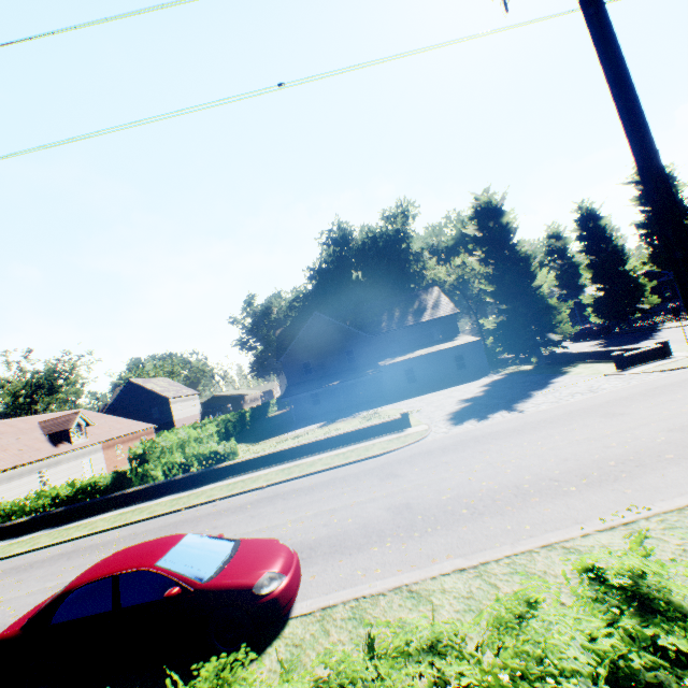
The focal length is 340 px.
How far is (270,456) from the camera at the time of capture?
717 inches

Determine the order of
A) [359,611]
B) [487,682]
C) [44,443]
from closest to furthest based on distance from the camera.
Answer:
[487,682]
[359,611]
[44,443]

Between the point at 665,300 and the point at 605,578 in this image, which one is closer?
the point at 605,578

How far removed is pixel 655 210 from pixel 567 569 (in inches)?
203

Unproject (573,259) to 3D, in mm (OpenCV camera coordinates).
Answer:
(43659, -16053, 65438)

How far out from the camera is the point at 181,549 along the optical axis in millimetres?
6344

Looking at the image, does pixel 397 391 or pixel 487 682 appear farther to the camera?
pixel 397 391

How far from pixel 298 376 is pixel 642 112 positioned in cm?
3610

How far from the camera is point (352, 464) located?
14.6 metres

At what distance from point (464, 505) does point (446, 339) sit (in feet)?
102

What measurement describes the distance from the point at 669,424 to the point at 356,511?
9.28 meters

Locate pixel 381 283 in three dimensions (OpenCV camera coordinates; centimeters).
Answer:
(529, -866, 4906)

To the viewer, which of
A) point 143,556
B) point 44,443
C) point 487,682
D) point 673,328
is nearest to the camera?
point 487,682

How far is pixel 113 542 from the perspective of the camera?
42.1 feet

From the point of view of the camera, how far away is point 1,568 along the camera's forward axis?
13.4 m

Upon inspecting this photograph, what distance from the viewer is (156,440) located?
20.9 metres

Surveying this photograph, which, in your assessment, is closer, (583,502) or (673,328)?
(583,502)

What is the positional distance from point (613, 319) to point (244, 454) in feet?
138

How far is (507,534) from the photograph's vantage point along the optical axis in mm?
6711

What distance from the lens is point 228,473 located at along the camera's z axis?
1816 cm

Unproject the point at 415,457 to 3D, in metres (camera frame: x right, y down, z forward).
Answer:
(2.73, 4.33, 13.14)

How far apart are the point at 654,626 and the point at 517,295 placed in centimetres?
2922

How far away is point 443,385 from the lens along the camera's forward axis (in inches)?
1313
